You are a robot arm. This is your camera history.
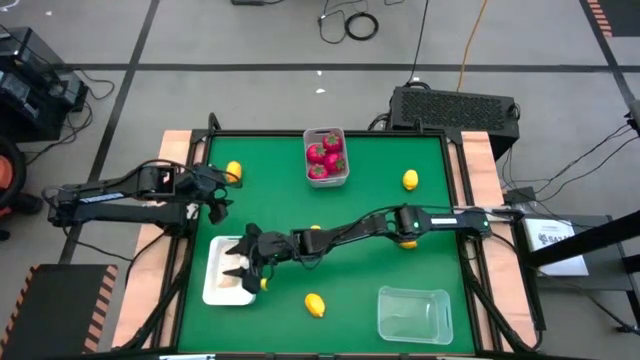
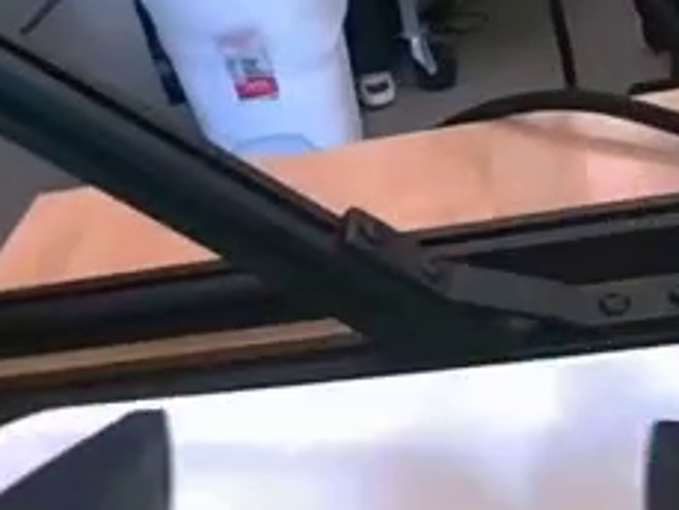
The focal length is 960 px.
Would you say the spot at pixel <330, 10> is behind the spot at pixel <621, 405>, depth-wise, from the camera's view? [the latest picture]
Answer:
yes
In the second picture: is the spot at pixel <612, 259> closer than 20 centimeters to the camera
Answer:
no
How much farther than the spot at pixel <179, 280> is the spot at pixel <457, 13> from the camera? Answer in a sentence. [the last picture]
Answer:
From the camera, the spot at pixel <457, 13> is more distant than the spot at pixel <179, 280> by 238.5 centimeters.
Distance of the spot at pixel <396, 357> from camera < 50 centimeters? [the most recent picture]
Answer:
yes
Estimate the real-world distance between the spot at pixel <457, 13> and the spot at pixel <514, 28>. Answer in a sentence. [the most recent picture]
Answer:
From the spot at pixel <457, 13> to the spot at pixel <514, 28> it is 22.5 centimeters.
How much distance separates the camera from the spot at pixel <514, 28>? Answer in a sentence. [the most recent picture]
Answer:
The camera is separated from the spot at pixel <514, 28> by 256.8 centimeters.
